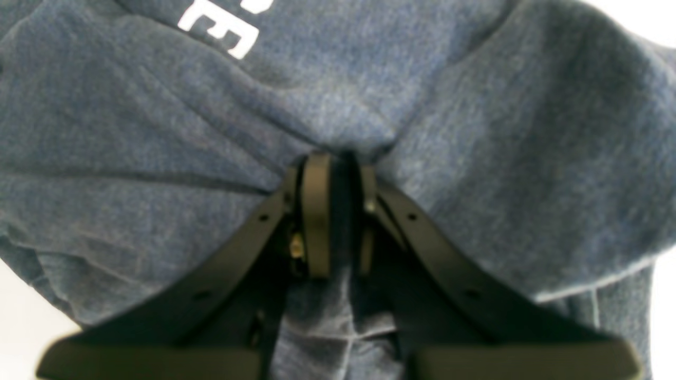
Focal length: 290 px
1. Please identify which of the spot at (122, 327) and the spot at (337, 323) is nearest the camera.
spot at (122, 327)
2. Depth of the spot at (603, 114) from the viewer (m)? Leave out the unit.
0.087
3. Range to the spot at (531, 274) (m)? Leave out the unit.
0.088
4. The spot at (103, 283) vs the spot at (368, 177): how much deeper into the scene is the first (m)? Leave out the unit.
0.022
